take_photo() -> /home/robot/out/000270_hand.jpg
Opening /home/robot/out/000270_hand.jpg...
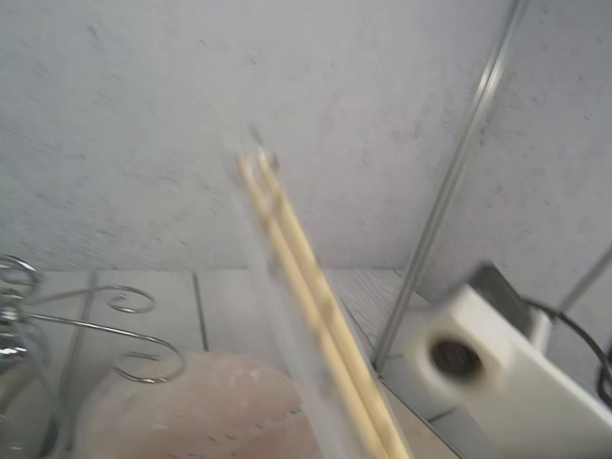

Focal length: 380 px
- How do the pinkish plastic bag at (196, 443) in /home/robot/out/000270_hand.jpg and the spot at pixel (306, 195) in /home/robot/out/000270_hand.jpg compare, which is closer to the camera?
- the pinkish plastic bag at (196, 443) in /home/robot/out/000270_hand.jpg
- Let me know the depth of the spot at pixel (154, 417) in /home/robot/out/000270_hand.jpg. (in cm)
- 36.6 centimetres
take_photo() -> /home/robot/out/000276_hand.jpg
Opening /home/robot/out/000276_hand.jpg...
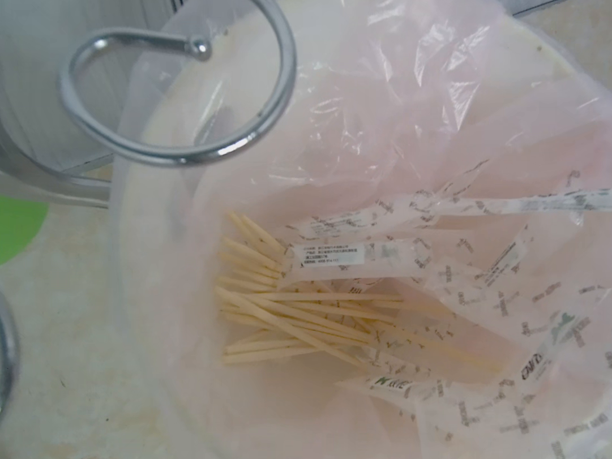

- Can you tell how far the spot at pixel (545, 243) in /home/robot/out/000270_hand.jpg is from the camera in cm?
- 66.1 centimetres
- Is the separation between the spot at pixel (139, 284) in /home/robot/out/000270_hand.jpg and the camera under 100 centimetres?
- yes
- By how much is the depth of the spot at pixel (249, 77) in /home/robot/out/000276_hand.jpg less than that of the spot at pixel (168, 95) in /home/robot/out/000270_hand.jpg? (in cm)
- 31.1 centimetres
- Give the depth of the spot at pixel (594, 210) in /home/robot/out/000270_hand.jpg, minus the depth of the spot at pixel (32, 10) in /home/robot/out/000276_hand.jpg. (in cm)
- 26.4 centimetres
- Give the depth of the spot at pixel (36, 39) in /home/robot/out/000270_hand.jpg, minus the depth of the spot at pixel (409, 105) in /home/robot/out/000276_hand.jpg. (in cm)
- 21.6 centimetres
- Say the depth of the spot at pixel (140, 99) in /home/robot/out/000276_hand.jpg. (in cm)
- 15.7 centimetres
